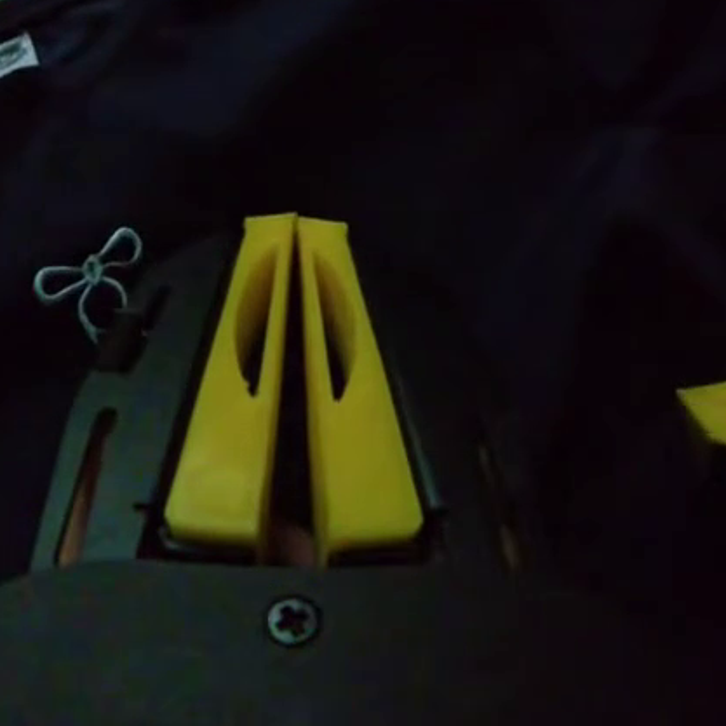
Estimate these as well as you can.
**Which of these two is further from the camera: the spot at pixel (x=23, y=6), the spot at pixel (x=42, y=591)?**
The spot at pixel (x=23, y=6).

**Need depth of the spot at pixel (x=538, y=255) from the camera. Report lengths in m.**
Around 0.203 metres.

**Work out how far the spot at pixel (x=162, y=180) is from the camera's viewpoint. Report lengths in m.**
Around 0.188 metres.

**Let me know the depth of the spot at pixel (x=209, y=54). Report lengths in m.**
Around 0.202 metres.

**Guess how far the spot at pixel (x=716, y=44) is from the lens. Report lengths in m.**
Around 0.183 metres.

**Guess how far the spot at pixel (x=631, y=49) is from the lens. Report lengths in m.**
Around 0.206 metres.

**What's the as-the-crow-flies distance from the spot at pixel (x=538, y=255) to the spot at pixel (x=23, y=6), in m?**
Around 0.334 metres.

